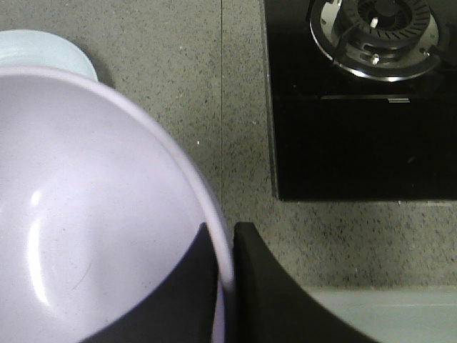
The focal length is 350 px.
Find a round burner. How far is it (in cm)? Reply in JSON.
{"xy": [378, 32], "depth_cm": 43.3}
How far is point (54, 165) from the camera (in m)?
0.15
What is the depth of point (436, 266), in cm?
34.1
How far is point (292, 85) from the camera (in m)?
0.44
